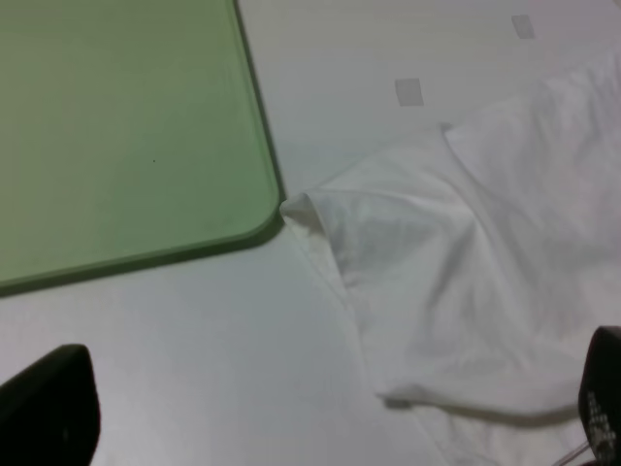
### does pixel (524, 303) sit further than 30 inches away from the lens
No.

### Depth check: which is nearer the camera, pixel (599, 170) or pixel (394, 363)?
That would be pixel (394, 363).

### Looking at this photo, is pixel (185, 353) farther from the camera than pixel (261, 151)?
No.

